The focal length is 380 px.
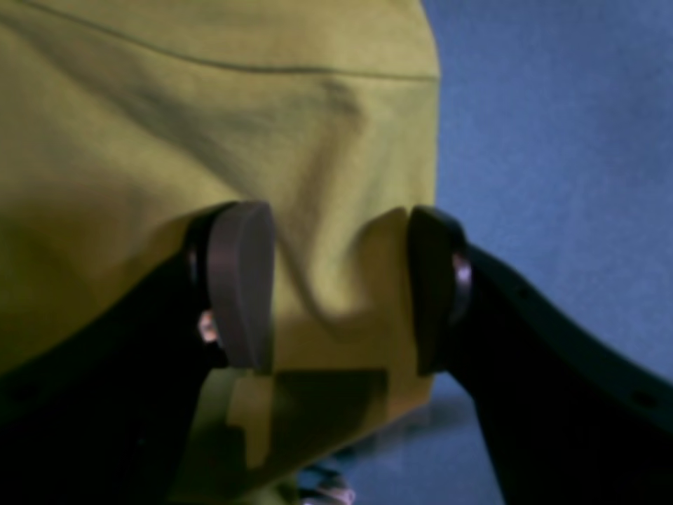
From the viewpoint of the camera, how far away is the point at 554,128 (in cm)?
10.8

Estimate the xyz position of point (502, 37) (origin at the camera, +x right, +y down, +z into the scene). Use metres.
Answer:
(0.046, -0.059, 0.105)

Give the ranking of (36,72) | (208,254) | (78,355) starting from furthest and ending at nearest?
1. (36,72)
2. (208,254)
3. (78,355)

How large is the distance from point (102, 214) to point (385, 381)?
0.10m

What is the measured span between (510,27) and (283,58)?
62mm

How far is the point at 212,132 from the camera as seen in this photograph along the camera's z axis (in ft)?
0.36

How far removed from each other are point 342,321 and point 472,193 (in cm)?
5.5

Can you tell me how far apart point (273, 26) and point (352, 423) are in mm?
124

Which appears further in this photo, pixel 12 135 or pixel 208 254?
pixel 12 135

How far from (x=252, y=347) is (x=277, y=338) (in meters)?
0.03

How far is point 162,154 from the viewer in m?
0.11

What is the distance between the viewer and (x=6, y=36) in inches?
4.12

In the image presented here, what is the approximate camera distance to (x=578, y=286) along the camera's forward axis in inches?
4.56

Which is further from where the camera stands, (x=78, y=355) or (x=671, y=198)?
(x=671, y=198)

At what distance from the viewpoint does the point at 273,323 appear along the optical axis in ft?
0.39

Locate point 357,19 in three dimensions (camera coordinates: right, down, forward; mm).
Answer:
(6, -63, 103)

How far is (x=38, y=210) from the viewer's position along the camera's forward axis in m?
0.11

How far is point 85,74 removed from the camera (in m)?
0.11

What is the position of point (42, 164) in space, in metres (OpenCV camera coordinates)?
(-0.085, -0.025, 0.111)

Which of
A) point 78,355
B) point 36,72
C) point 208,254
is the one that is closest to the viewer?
point 78,355

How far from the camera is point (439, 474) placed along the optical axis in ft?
0.45

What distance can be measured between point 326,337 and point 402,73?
81 mm

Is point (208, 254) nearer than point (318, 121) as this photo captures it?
Yes
